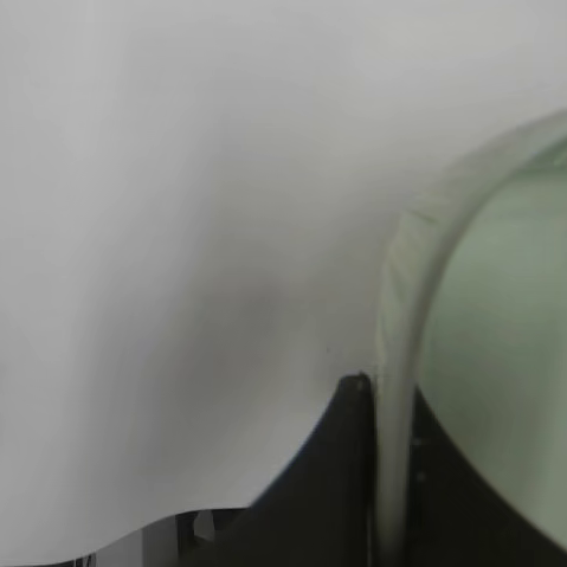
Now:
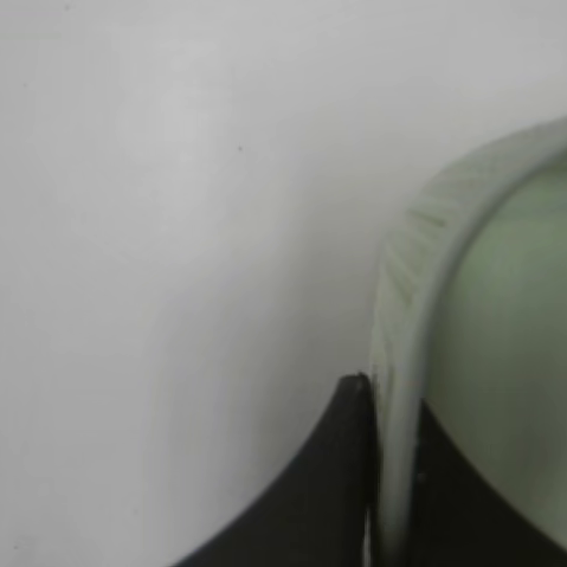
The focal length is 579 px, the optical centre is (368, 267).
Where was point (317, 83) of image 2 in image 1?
out of view
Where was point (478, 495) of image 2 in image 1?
on the gripper
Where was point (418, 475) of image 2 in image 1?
on the gripper
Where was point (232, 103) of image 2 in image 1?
out of view
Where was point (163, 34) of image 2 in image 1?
out of view
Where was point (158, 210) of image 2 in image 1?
out of view
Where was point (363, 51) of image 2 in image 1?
out of view
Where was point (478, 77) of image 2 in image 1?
out of view
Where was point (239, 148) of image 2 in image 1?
out of view
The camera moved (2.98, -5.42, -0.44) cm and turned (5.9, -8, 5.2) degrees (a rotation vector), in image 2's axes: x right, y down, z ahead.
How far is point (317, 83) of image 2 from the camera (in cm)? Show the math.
Match in image 1: out of view, so can't triangulate
Depth by eye ≈ 21.1 cm
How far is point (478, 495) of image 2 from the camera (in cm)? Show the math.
Match in image 1: it moves with the camera, so can't triangulate
Depth by eye ≈ 7.7 cm
